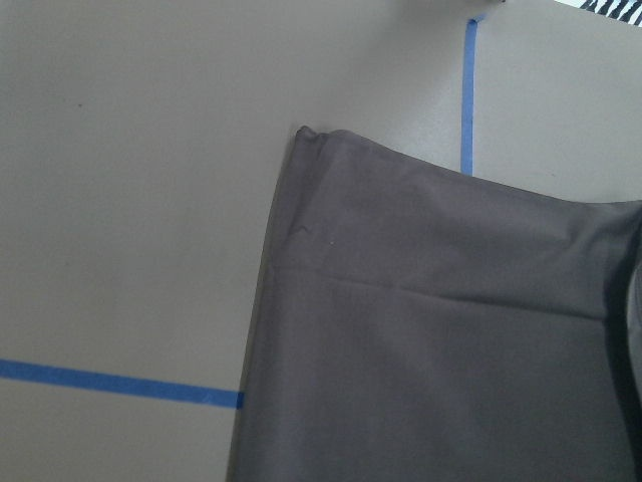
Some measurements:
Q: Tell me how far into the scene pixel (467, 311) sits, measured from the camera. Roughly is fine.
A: around 13 in
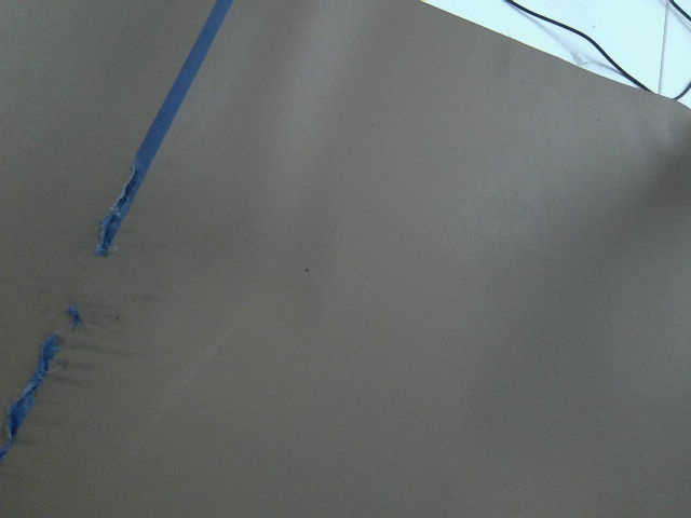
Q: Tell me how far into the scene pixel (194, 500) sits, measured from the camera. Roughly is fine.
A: around 10 in
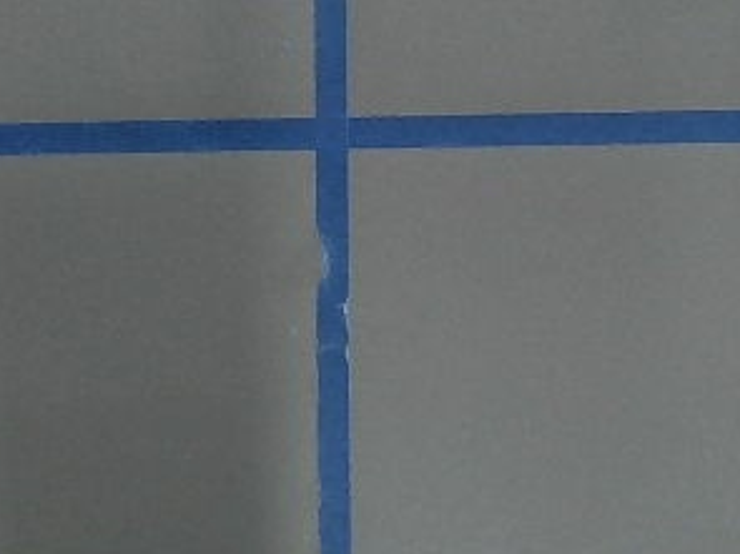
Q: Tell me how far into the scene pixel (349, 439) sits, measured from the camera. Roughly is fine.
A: around 14 in
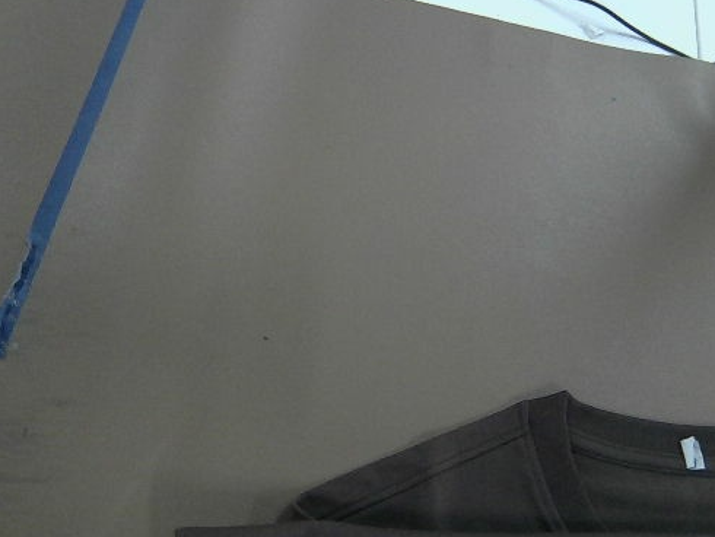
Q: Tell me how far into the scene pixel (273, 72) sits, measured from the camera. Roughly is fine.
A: around 15 in
